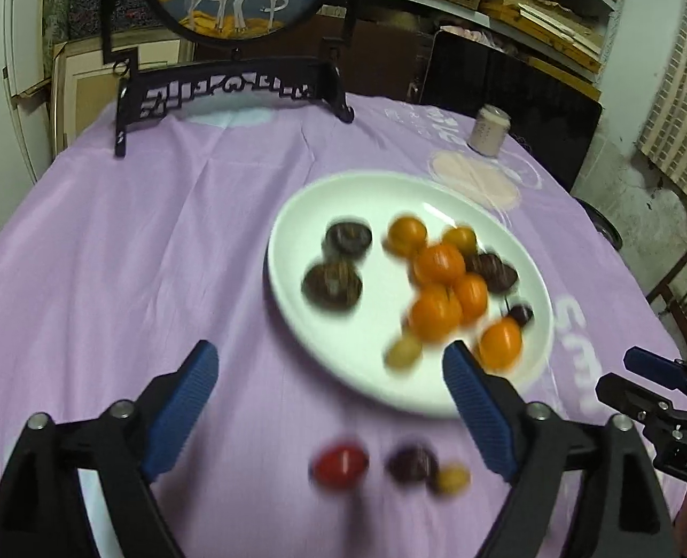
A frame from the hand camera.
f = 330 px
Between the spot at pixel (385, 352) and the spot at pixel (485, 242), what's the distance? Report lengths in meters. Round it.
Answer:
0.18
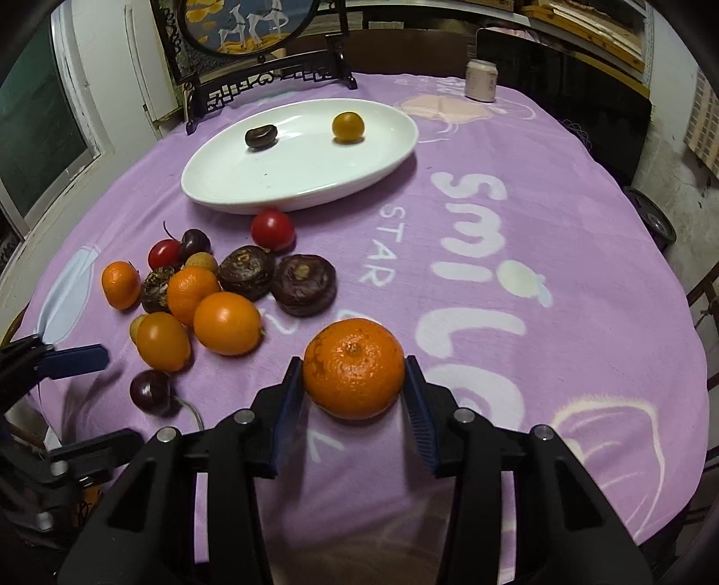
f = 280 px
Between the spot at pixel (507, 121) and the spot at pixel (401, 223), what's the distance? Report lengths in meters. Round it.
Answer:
0.33
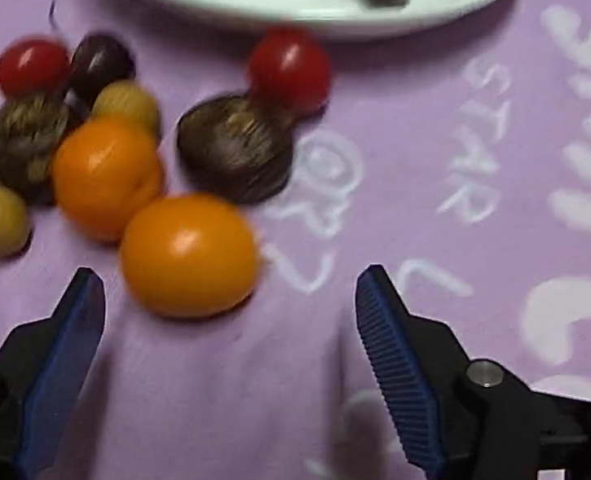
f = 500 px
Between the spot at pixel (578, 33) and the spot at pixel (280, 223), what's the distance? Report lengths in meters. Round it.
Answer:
0.19
